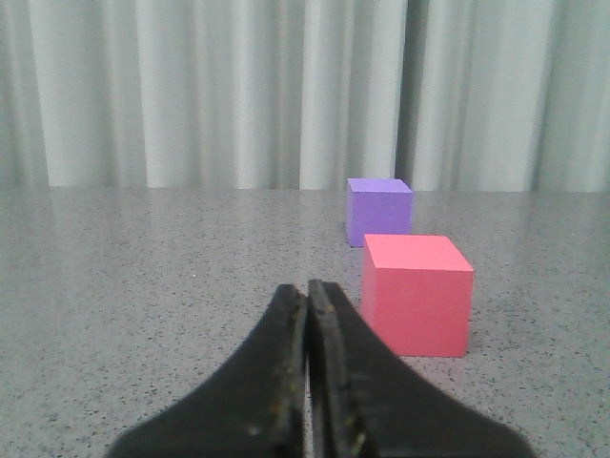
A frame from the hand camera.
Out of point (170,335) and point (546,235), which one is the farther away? point (546,235)
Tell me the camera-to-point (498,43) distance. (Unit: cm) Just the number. 66.2
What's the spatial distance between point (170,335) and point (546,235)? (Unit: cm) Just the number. 42.7
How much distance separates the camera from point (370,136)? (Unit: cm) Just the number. 68.8
